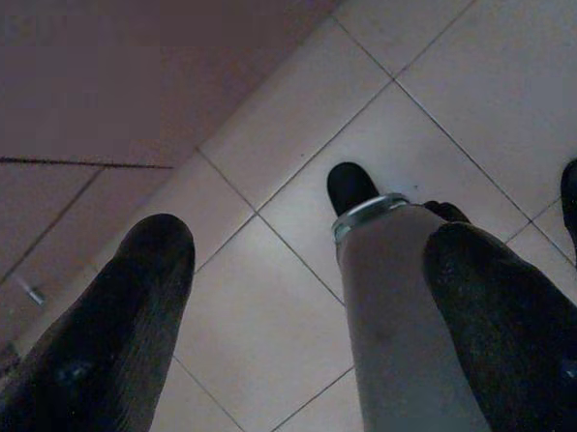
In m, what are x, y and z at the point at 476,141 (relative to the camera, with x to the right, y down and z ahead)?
(0.279, -0.110, 0.572)

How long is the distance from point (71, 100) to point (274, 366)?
1.758 feet

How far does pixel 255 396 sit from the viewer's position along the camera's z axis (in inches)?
26.83

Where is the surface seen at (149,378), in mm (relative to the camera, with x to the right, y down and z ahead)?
(-26, 31, 72)

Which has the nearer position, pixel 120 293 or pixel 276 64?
pixel 120 293

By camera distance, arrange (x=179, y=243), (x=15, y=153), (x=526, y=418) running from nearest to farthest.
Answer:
(x=526, y=418) < (x=179, y=243) < (x=15, y=153)

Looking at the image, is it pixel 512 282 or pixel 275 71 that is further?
pixel 275 71

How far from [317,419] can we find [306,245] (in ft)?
1.02

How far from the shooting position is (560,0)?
0.54 metres

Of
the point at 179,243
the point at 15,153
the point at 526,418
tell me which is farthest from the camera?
the point at 15,153

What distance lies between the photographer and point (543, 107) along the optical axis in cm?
55.1

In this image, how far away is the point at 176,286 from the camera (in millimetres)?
86

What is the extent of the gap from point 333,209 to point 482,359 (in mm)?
543

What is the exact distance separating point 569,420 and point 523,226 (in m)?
0.61

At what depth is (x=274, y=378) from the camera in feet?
2.20

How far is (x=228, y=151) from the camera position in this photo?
0.63 metres

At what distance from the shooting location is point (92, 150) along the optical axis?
365 millimetres

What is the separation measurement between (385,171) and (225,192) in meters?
0.26

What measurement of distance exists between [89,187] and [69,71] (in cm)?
19.1

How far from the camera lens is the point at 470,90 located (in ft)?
1.85

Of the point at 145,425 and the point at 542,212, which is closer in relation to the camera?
the point at 145,425

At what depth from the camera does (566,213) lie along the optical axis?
0.57 metres

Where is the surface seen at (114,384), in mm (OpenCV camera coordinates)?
(-27, 26, 59)
